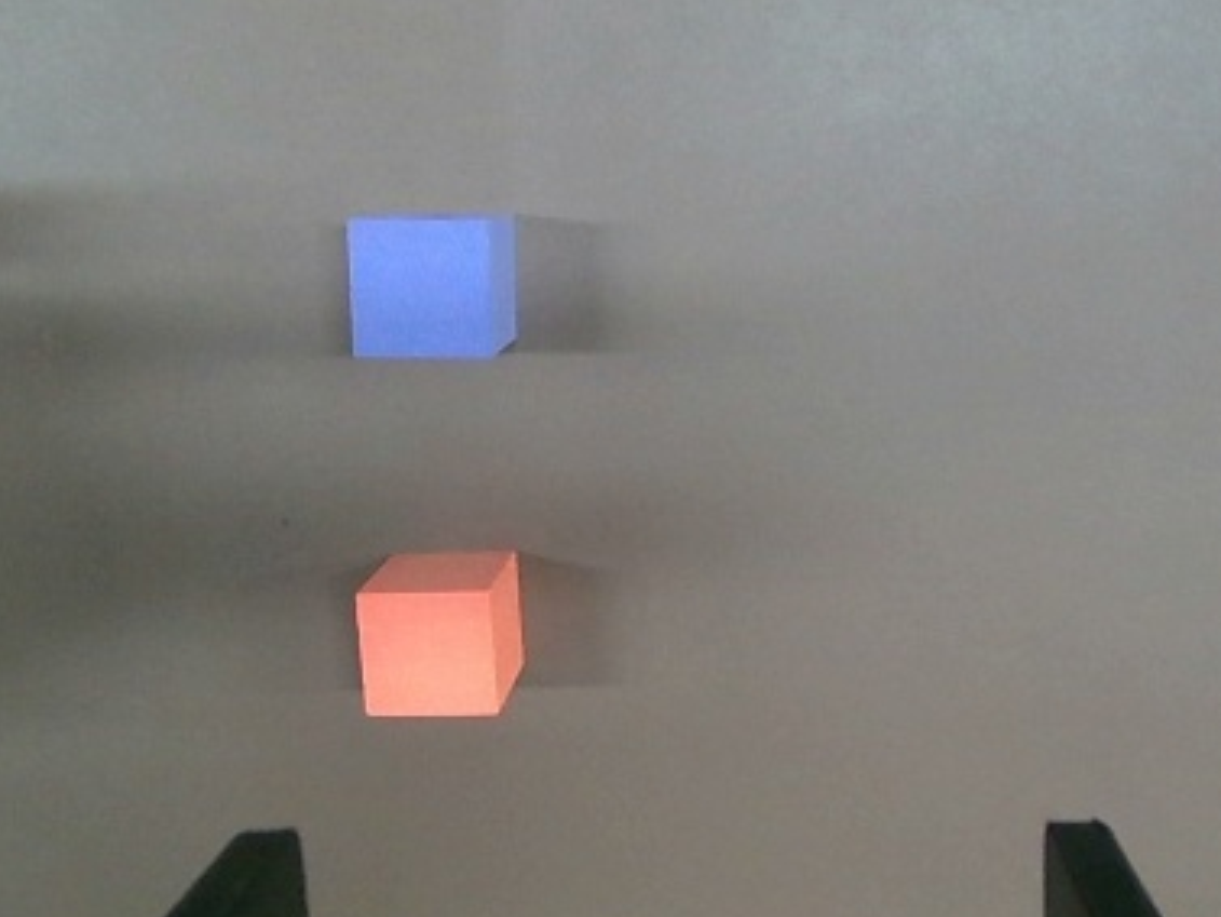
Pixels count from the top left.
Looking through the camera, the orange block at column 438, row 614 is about 565 millimeters away.
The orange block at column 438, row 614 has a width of 72 millimeters.
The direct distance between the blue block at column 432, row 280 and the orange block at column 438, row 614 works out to 151 millimeters.
